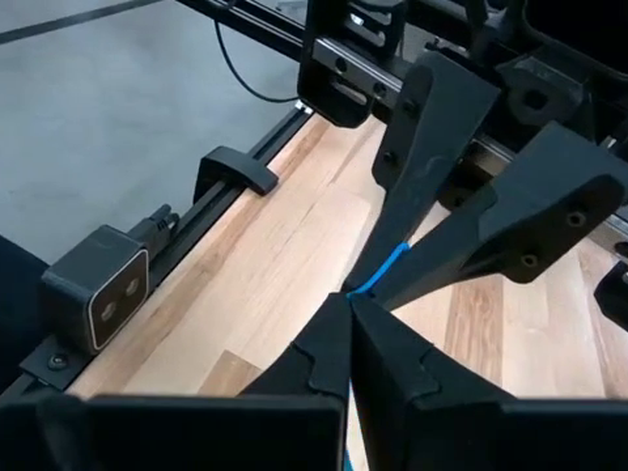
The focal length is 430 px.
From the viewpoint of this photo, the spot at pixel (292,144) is 41 centimeters away.
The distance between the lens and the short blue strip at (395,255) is 11 centimeters.
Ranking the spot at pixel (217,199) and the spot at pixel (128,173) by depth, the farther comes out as the spot at pixel (128,173).
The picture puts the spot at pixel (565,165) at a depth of 12 centimeters.
